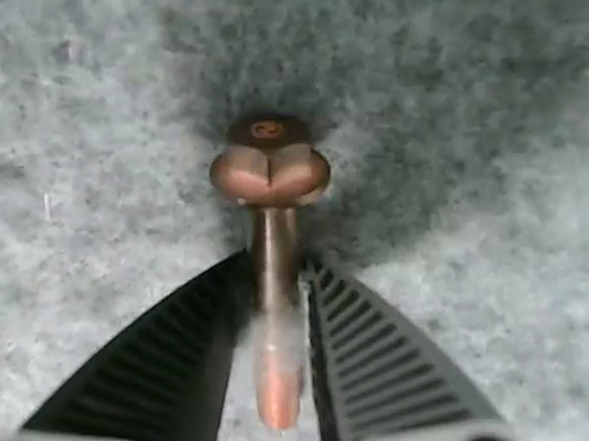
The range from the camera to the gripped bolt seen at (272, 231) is 10.7 cm.
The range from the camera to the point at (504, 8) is 9.5 cm.
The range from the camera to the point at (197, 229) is 11.6 cm.
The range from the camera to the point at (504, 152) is 10.7 cm.
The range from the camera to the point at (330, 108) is 10.4 cm.
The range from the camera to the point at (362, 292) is 11.1 cm.
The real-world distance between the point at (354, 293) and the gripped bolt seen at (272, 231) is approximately 2.0 cm.
